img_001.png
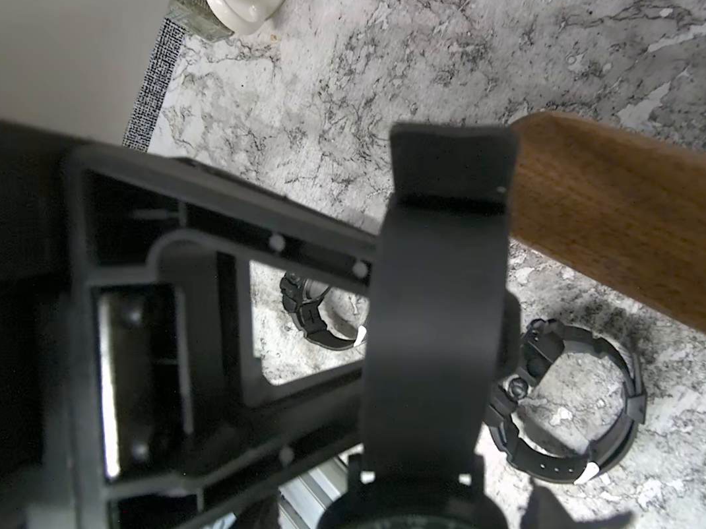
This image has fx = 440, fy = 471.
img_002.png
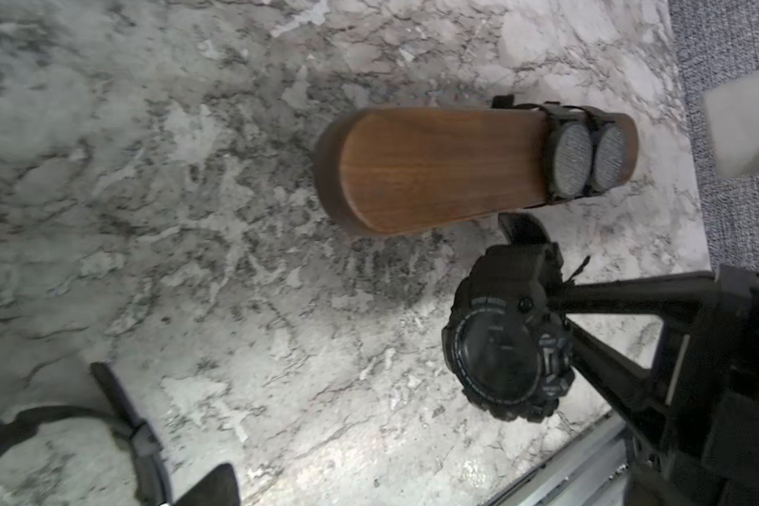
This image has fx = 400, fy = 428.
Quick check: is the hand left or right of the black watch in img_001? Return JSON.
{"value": "left"}
